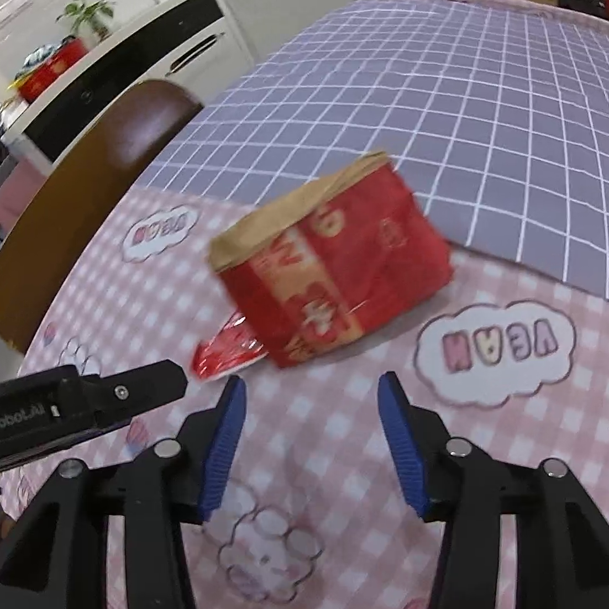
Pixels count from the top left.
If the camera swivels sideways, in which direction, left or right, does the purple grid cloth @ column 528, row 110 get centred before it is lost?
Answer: right
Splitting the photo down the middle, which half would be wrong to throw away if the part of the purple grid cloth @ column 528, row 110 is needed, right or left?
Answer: right
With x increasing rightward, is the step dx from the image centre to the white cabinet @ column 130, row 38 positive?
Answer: no
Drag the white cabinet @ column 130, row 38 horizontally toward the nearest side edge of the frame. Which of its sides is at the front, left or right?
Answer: left
